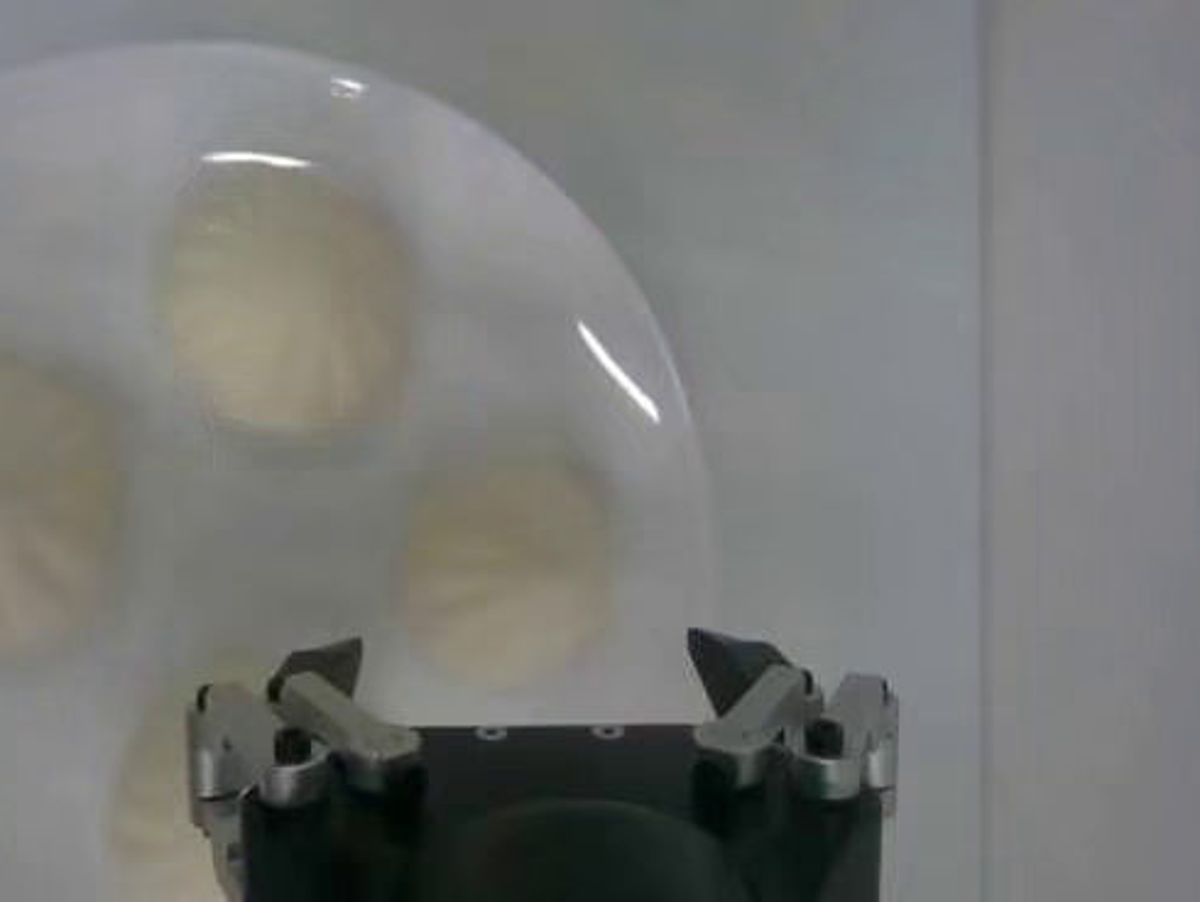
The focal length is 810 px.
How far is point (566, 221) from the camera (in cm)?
29.3
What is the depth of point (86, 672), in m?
0.240
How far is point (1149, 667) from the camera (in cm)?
35.2
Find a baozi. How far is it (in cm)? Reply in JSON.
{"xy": [513, 569], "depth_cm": 29.6}
